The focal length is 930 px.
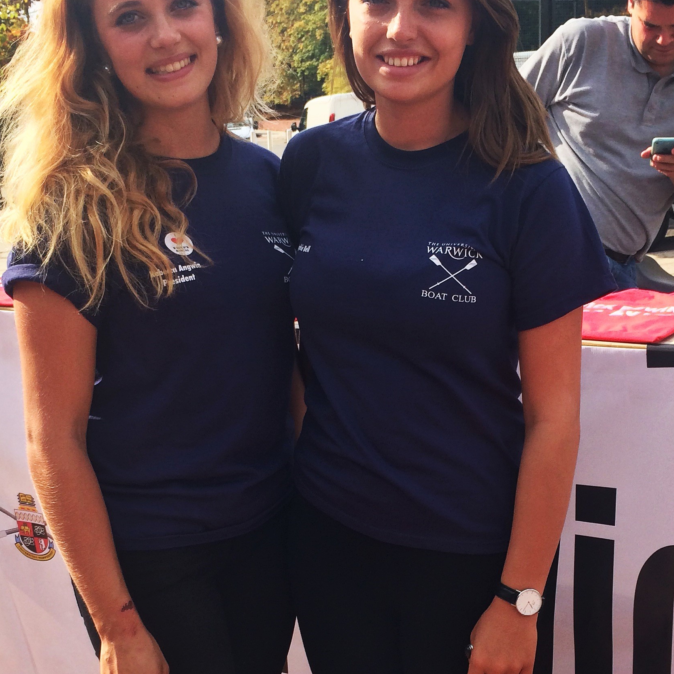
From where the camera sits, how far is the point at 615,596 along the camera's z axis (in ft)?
6.50

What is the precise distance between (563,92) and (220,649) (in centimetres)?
224

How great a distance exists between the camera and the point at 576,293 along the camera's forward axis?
1.43 meters

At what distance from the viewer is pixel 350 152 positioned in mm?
1683

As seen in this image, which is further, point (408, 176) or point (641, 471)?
point (641, 471)

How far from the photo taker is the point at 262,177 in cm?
182

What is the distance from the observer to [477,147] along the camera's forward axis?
1.55 metres

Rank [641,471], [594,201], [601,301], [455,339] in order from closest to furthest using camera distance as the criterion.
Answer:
[455,339]
[641,471]
[601,301]
[594,201]

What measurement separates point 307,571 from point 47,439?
20.3 inches

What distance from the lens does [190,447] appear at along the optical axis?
1613 mm

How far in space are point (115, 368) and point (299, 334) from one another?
42cm

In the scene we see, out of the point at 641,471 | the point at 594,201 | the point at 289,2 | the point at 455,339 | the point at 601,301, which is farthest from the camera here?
the point at 289,2

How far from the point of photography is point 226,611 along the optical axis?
66.6 inches

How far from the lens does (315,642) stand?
1.66m

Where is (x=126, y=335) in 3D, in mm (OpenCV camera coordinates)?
(-350, -2, 1556)

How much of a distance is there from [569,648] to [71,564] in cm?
113

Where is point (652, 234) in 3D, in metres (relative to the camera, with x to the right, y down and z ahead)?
(1.06, -0.34, 3.15)

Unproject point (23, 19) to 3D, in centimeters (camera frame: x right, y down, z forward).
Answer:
(-544, -549, 1656)

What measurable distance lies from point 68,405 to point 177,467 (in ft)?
0.70

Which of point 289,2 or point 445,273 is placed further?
point 289,2

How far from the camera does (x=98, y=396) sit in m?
1.60

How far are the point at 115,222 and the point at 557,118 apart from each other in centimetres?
206

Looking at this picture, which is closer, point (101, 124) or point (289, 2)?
point (101, 124)
